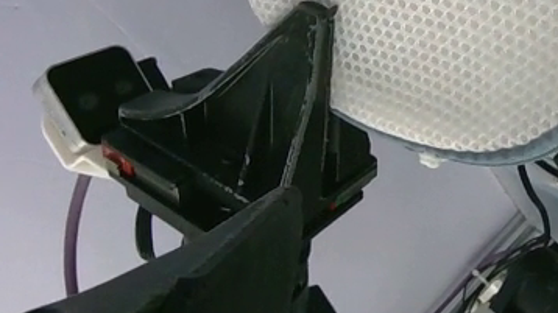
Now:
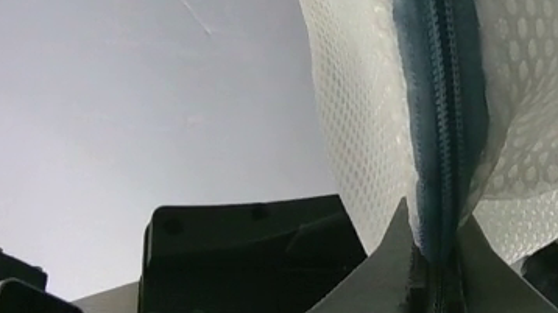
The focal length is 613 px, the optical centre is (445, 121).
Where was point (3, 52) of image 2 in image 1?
out of view
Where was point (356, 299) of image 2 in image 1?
on the gripper
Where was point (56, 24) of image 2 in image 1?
out of view
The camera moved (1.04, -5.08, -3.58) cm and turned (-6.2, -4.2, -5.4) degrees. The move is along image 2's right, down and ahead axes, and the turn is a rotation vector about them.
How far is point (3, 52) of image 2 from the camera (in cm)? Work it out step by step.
Match in image 1: out of view, so can't triangulate
Estimated depth ≈ 51.8 cm
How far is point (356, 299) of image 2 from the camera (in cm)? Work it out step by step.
Match in image 1: it moves with the camera, so can't triangulate
Estimated depth ≈ 8.1 cm
